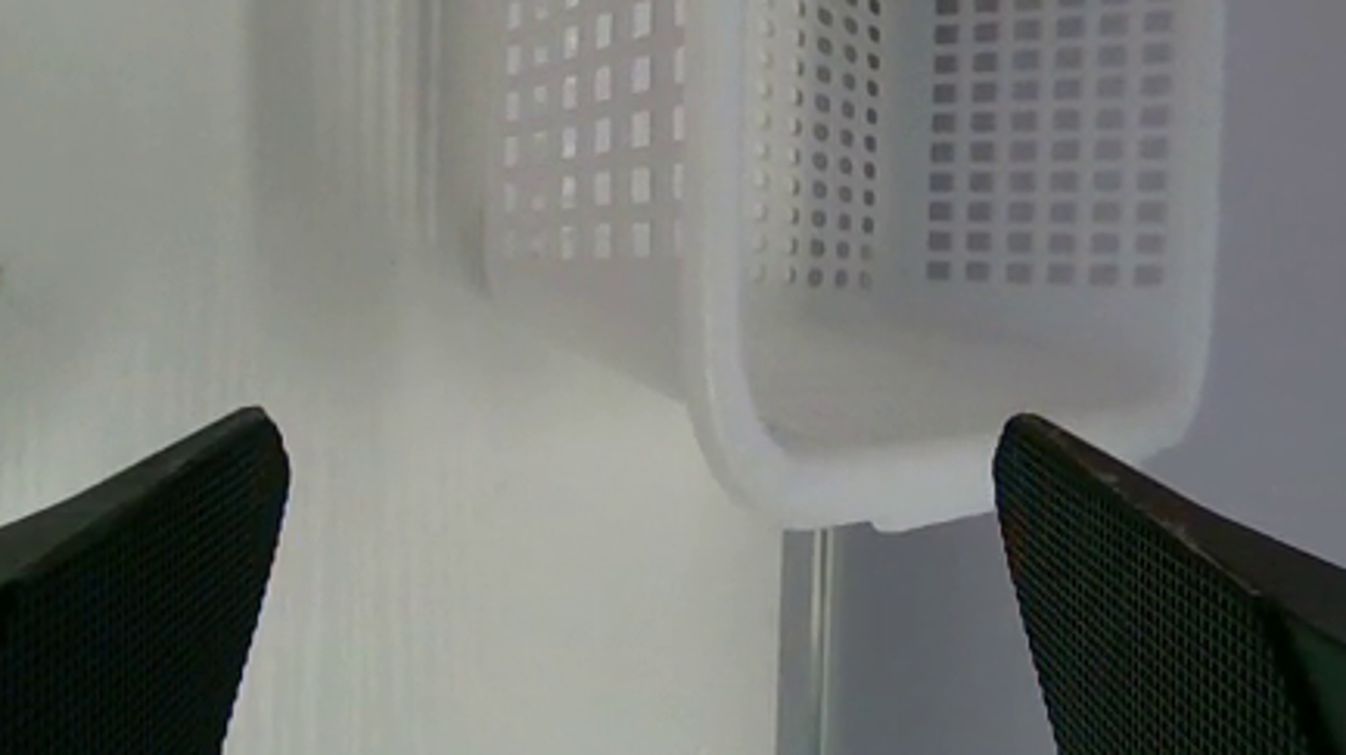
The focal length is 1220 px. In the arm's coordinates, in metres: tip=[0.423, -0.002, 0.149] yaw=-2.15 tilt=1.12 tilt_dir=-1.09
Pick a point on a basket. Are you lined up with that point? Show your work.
Basket: at (859, 135)
Where the gripper would land, going straight down: (167, 398)
Error right in the picture ≈ 0.234 m
Error up in the picture ≈ 0.080 m
Picture right, in the arm's axes = (cos(yaw), sin(yaw)) = (cos(-2.15), sin(-2.15)) = (-0.547, -0.837)
Picture up, in the arm's axes = (-sin(yaw), cos(yaw)) = (0.837, -0.547)
Move = error right × picture right + error up × picture up = 0.234 × (-0.547, -0.837) + 0.080 × (0.837, -0.547) = (-0.061, -0.240) m
Goal = tip + move = (0.423, -0.002) + (-0.061, -0.240) = (0.362, -0.242) m
Distance to move = √((-0.061)² + (-0.240)²) = 0.248 m
Lined up (within 0.02 m)? 0.248 ≥ 0.02, so no
